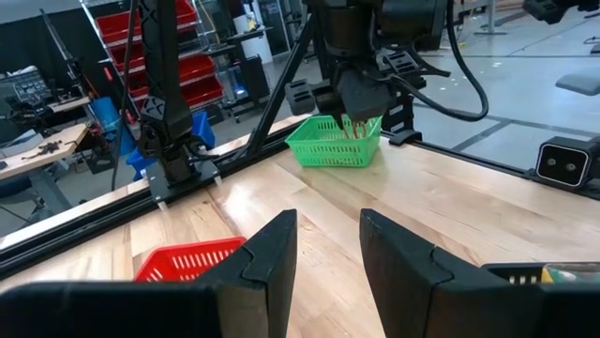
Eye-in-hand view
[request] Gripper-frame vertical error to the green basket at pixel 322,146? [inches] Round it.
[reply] Go 3 inches down.
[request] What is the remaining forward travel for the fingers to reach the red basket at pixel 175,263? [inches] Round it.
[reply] The red basket at pixel 175,263 is 7 inches ahead.
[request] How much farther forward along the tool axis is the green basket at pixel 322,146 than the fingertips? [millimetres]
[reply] 394 millimetres along the approach axis.
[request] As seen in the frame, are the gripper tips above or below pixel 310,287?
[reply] The gripper tips appear above pixel 310,287 in the frame.
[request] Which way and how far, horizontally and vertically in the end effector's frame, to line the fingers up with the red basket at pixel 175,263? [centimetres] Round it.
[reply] It's 15 centimetres left and 15 centimetres down.
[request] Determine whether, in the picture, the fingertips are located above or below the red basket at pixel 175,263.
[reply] In the picture, the fingertips are above the red basket at pixel 175,263.
